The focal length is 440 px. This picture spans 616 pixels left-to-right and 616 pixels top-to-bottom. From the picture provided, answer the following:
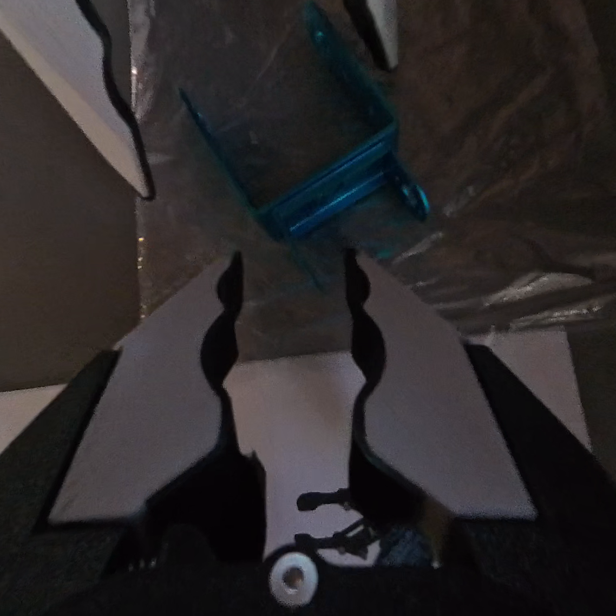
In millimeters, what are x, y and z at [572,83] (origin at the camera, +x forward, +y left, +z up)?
(153, -93, 80)

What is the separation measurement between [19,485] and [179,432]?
2.4cm

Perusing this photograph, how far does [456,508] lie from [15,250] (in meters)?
0.192

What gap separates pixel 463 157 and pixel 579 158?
1.49 inches

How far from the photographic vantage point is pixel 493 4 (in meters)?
0.162

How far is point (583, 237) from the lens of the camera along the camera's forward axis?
145mm

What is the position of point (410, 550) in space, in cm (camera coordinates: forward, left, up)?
(5.9, -1.3, -3.2)

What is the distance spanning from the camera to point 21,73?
193 mm

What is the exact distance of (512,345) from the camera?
0.473 ft

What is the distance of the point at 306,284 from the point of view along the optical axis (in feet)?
0.519

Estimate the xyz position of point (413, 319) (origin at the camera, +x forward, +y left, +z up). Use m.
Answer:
(0.102, -0.024, -0.002)

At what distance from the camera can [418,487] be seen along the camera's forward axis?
2.64 inches

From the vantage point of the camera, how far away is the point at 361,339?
0.109 metres

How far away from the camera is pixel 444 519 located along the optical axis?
64 millimetres

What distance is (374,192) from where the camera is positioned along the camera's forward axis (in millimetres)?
159
